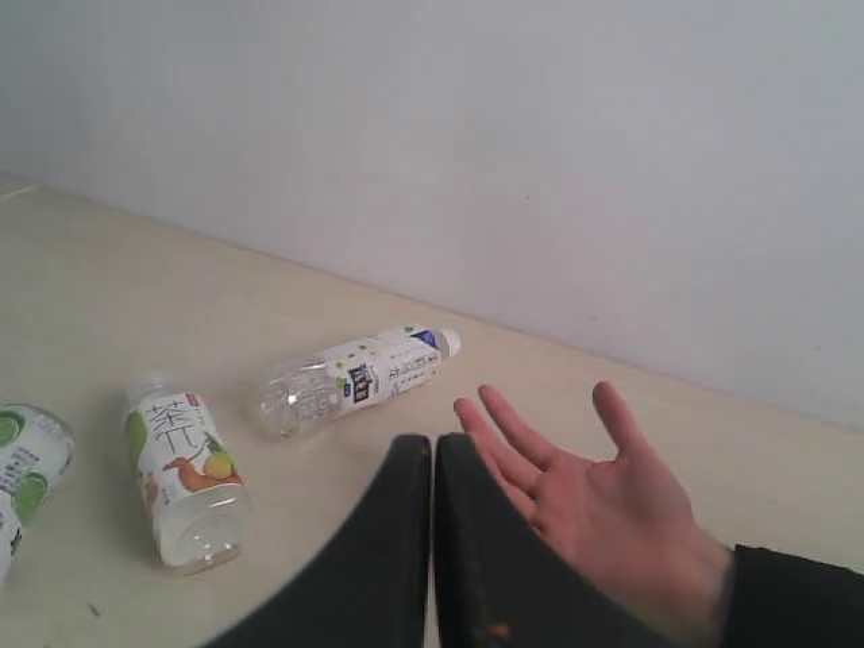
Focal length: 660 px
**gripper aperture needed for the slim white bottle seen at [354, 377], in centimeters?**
6.1cm

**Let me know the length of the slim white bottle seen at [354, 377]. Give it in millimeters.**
215mm

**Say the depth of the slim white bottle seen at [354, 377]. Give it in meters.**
0.584m

